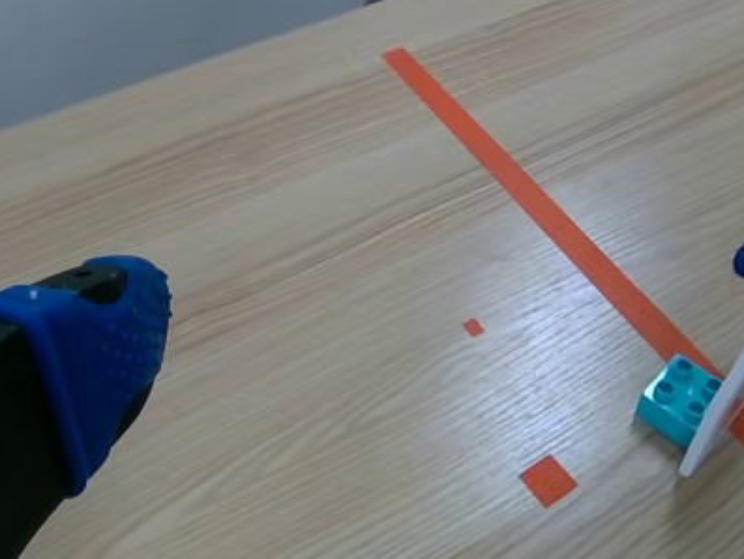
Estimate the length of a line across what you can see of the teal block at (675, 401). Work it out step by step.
Actual span ≈ 3.7 cm
Endpoints: (658, 430), (698, 366)
Span in the image = √((698 - 658)² + (430 - 366)²) = 75 px
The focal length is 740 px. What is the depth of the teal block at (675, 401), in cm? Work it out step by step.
Distance = focal length × actual span / span in the image = 740 × 3.7 / 75 = 36.5 cm
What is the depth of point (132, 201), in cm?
45.4
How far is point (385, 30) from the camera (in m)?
0.56
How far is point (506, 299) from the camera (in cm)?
40.7
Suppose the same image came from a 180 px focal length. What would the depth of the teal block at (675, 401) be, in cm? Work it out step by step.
Distance = focal length × actual span / span in the image = 180 × 3.7 / 75 = 8.9 cm
